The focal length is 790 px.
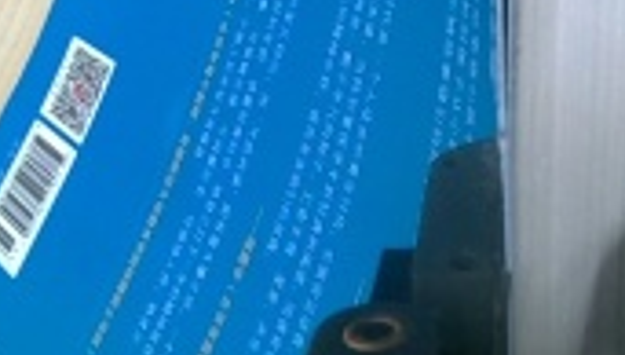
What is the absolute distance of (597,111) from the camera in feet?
0.274

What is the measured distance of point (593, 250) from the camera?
0.087 metres

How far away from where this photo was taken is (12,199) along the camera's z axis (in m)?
0.289

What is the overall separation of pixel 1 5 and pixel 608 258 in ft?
0.892

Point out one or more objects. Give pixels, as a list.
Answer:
- blue-covered paperback book (268, 126)

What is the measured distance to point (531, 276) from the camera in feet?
0.275

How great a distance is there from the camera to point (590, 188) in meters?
0.085

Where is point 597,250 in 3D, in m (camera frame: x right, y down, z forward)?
(0.033, 0.009, 0.087)

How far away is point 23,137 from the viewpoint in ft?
0.963

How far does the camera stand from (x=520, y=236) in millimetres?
83

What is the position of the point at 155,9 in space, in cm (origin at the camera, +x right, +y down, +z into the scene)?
(-4.8, -5.4, 26.7)

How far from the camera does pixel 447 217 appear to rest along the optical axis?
8.8cm
